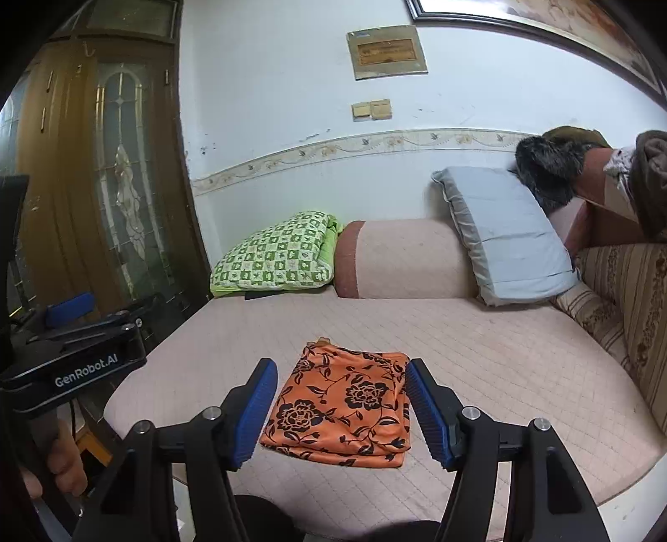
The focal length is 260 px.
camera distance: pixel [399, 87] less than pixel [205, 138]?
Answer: yes
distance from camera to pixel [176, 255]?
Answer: 121.6 centimetres
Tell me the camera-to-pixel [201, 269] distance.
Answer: 139.0 centimetres
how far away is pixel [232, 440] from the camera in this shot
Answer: 7.1 centimetres
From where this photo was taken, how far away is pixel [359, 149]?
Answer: 109.6 centimetres
